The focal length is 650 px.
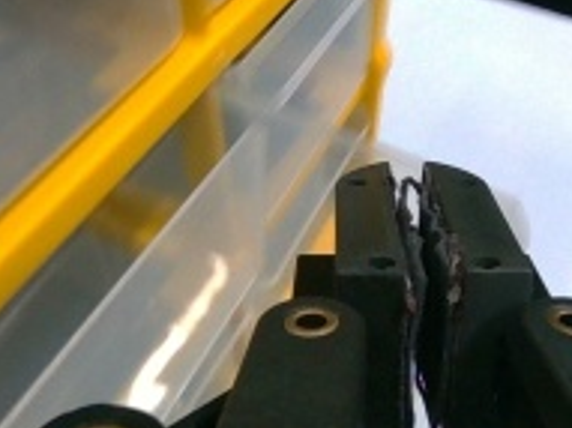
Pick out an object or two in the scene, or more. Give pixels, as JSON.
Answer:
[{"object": "clear drawer", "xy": [160, 288]}]

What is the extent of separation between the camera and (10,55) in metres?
0.126

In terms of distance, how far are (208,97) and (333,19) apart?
0.183 feet

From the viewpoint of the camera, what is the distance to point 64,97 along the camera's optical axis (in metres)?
0.142

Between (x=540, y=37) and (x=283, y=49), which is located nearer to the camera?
(x=283, y=49)

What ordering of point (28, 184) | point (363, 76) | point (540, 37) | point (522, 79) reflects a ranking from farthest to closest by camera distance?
point (540, 37) → point (522, 79) → point (363, 76) → point (28, 184)

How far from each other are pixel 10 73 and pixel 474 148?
371 mm

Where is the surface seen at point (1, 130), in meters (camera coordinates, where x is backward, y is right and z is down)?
(-0.131, -0.055, -0.016)

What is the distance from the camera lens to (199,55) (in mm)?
172

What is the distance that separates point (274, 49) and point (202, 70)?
0.104 feet

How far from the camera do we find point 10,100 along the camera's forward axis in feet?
0.426

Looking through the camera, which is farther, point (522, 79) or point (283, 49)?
point (522, 79)

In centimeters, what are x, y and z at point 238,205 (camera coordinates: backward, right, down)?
(-19.8, -1.4, -0.3)

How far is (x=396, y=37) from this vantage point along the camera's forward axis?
0.528 metres

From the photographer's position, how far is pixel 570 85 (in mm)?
490

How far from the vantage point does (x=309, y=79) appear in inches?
9.62

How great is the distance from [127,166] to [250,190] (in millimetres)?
50

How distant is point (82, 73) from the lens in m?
0.144
